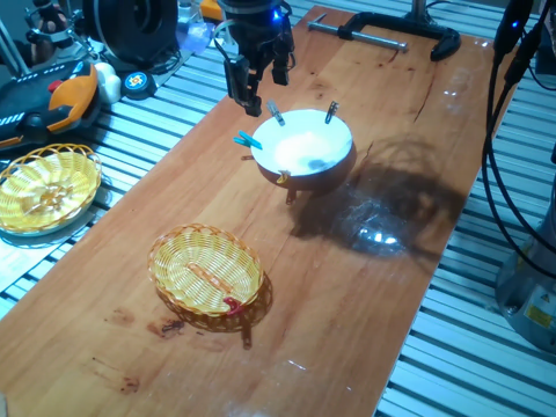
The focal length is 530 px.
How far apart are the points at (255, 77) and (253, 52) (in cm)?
3.4
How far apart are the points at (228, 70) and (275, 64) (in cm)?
12.6
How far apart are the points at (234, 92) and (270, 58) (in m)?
0.078
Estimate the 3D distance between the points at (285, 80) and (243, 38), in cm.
14.0
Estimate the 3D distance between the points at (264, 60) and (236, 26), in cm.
6.5
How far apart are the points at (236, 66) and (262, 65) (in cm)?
5.2
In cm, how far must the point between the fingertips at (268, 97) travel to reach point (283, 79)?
4.3
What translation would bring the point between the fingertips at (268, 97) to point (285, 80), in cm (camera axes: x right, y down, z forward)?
2.5, -3.1, 1.7
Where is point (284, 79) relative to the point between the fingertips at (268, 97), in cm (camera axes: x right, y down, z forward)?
2.4, -3.3, 1.7
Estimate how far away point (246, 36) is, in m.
0.713
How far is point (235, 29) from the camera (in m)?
0.713
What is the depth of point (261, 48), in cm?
74.9
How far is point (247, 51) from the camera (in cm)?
72.9
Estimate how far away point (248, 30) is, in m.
0.706
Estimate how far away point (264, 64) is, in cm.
76.0
